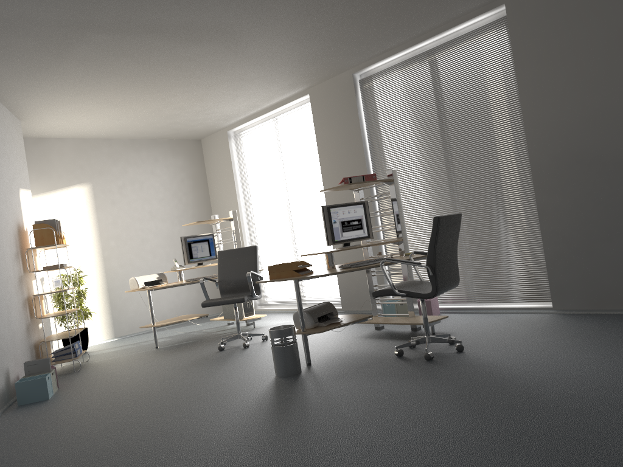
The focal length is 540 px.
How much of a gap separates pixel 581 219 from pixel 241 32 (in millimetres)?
3479

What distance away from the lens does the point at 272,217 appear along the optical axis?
8.29 m

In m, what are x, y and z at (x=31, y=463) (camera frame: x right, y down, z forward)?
(-1.58, 1.31, 3.06)

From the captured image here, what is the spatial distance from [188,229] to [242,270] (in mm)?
3111

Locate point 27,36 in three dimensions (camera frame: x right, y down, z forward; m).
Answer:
(-2.30, -1.60, 4.36)

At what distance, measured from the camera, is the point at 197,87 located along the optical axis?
6366mm

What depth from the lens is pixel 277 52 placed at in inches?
221

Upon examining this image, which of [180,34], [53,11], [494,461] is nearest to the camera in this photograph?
[494,461]

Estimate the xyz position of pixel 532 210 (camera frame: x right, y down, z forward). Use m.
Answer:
(2.10, -0.22, 5.14)

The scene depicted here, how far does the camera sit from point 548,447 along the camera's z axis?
2.27 meters

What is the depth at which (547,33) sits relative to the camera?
4796 mm

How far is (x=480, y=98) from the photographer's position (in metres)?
5.41

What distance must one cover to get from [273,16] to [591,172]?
306cm

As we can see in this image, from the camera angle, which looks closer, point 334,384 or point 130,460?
point 130,460

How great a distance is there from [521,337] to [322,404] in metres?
1.86

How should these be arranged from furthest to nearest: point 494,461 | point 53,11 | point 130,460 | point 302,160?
point 302,160 > point 53,11 > point 130,460 > point 494,461

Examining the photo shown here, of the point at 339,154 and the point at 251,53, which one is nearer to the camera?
the point at 251,53

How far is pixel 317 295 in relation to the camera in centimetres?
754

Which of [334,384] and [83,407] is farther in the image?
[83,407]

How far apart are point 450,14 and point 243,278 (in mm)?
3474

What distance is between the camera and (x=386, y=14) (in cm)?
505

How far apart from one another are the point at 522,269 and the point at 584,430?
306 centimetres

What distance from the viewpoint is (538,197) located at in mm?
5009
